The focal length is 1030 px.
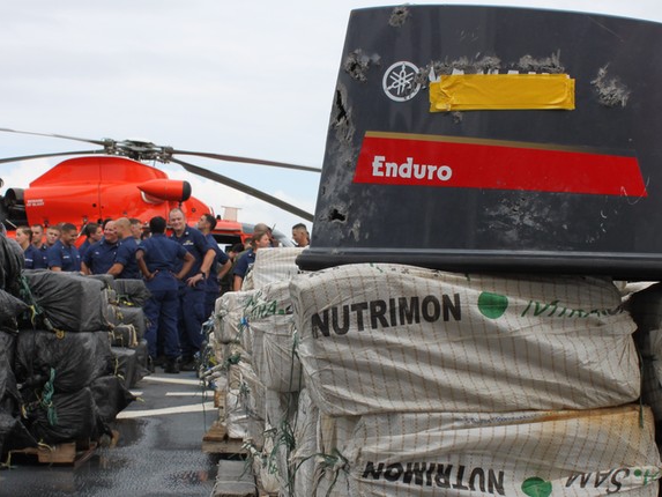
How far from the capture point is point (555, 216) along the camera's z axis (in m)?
2.75

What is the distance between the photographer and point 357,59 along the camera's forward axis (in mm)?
2870

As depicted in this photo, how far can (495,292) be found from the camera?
2.69 m

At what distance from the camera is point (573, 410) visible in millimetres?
2713

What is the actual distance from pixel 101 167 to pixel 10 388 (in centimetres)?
1279

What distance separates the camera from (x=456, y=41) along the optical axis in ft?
9.07

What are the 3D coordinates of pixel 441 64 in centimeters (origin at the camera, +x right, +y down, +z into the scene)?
(30, -49, 276)

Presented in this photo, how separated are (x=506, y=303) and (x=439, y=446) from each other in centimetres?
41

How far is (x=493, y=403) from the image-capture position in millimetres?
2649

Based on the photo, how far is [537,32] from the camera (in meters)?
2.76

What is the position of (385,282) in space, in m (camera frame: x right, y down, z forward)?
(0.14, 0.09, 2.62)

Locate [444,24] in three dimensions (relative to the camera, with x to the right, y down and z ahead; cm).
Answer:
(31, -60, 278)

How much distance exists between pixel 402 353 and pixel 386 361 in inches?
1.9

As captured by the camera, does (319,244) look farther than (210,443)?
No

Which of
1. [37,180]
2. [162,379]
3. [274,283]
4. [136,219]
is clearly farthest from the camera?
[37,180]

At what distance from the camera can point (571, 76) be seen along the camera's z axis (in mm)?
2746

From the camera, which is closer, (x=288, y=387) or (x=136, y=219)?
(x=288, y=387)

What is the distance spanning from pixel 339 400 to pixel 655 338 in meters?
0.92

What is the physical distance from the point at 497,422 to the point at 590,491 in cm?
32

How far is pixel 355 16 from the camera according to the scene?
290 cm

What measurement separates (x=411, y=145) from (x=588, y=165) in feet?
1.56

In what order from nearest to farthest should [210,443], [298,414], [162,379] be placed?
1. [298,414]
2. [210,443]
3. [162,379]

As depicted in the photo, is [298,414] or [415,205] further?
[298,414]
